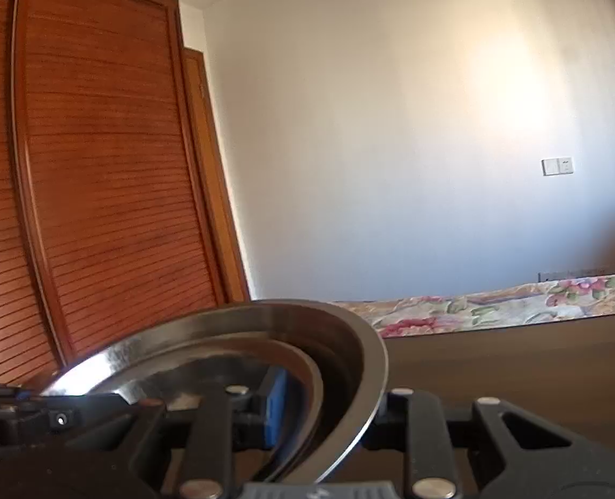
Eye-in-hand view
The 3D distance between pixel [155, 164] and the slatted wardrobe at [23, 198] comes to 0.5 meters.
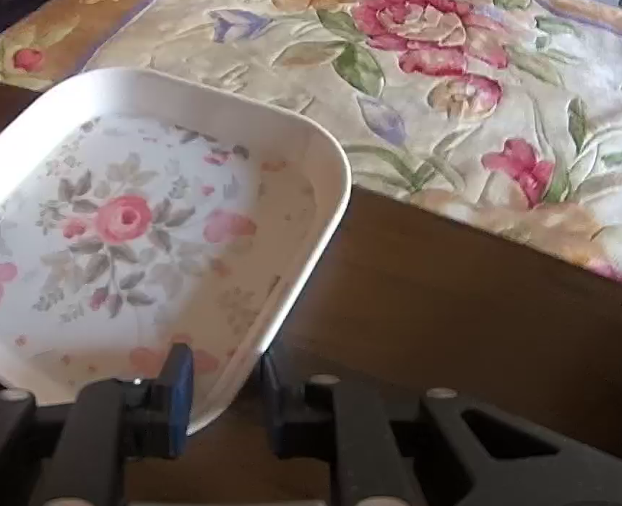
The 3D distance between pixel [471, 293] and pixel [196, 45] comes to 0.6 meters.
